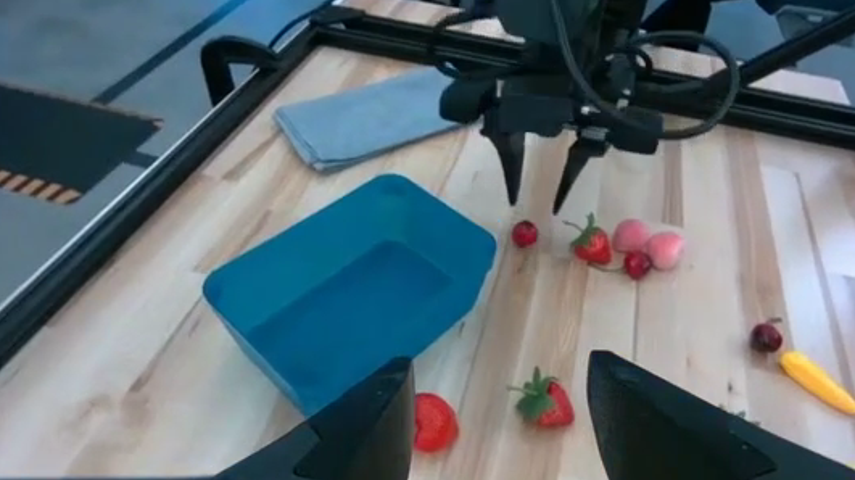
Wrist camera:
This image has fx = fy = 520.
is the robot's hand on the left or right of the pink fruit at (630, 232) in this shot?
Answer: left
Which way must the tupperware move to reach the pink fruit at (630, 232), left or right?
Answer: right
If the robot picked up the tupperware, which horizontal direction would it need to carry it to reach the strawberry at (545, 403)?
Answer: right
